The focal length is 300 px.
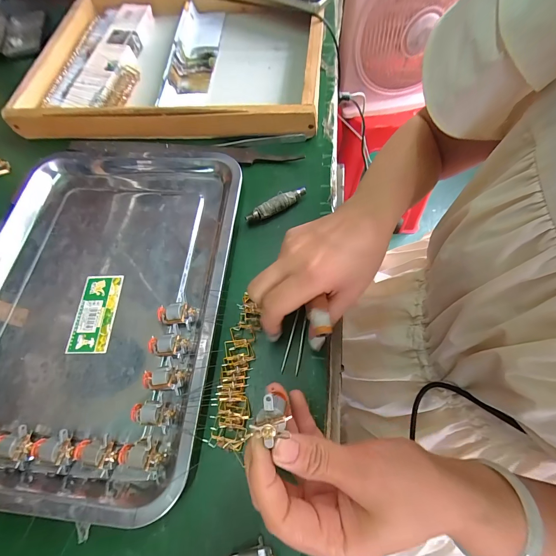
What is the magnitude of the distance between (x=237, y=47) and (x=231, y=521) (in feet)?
1.973

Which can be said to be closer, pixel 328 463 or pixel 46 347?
pixel 328 463

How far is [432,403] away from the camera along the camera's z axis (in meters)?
0.341

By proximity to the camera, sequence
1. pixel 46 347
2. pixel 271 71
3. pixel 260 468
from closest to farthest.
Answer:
pixel 260 468
pixel 46 347
pixel 271 71

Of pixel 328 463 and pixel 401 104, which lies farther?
pixel 401 104

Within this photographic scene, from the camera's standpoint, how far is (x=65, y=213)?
35.5 centimetres

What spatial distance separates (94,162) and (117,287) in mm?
178

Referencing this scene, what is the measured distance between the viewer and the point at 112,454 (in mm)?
234

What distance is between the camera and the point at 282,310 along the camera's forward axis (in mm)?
218

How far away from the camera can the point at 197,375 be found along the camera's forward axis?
0.248 m

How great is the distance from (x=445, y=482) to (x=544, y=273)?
137 mm

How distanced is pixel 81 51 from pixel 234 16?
10.30 inches

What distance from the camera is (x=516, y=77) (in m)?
0.189

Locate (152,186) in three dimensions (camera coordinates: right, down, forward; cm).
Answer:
(-15.4, -11.2, 36.8)

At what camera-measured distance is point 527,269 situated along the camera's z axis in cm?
19.2

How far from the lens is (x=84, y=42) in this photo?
46.8cm

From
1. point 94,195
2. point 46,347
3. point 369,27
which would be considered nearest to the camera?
point 46,347

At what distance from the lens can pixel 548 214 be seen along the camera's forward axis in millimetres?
184

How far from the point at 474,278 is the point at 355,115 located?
76.7 centimetres

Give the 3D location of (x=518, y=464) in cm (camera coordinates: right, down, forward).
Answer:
(24.6, 19.0, 30.7)

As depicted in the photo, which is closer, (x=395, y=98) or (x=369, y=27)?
(x=369, y=27)

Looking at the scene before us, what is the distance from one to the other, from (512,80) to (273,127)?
23.9cm

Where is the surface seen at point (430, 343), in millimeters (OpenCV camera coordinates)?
(165, 71, 325)
